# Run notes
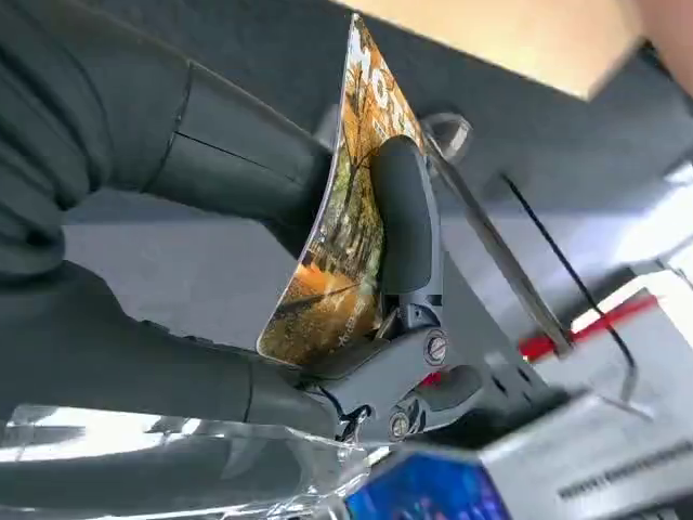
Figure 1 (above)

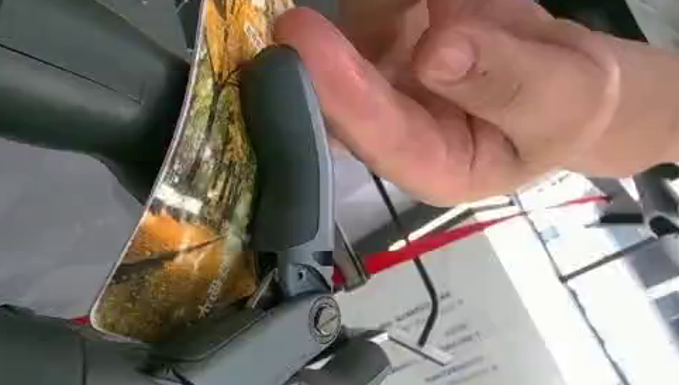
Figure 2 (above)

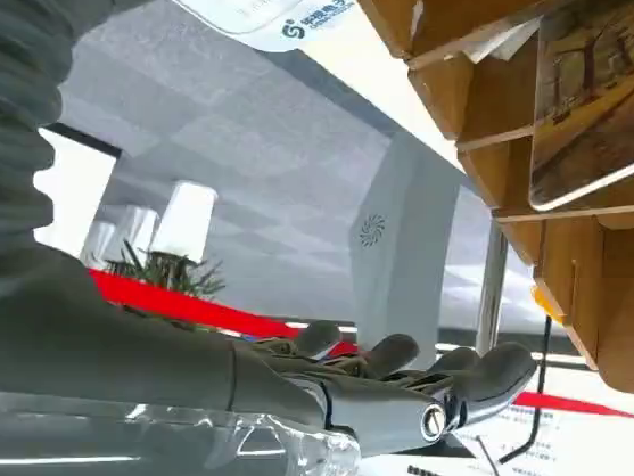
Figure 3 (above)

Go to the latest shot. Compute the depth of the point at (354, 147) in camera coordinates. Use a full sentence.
Measured from the camera, the point at (354, 147) is 2.0 m away.
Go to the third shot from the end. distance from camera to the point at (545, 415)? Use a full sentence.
The z-distance from the camera to the point at (545, 415) is 1.1 m.
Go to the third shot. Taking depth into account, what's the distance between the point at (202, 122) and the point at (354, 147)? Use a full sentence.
The point at (354, 147) lies at a distance from the point at (202, 122) of about 0.6 m.
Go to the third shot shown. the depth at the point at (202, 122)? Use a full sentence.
Looking through the camera, the point at (202, 122) is about 2.1 m away.
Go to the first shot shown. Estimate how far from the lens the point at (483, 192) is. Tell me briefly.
The camera depth at the point at (483, 192) is 2.3 m.
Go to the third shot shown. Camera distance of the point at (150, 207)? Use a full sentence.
Measured from the camera, the point at (150, 207) is 3.3 m away.
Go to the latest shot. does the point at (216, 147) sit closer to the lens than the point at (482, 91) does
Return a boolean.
false
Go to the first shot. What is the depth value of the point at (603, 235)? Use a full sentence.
By my estimate, the point at (603, 235) is 3.4 m from the camera.
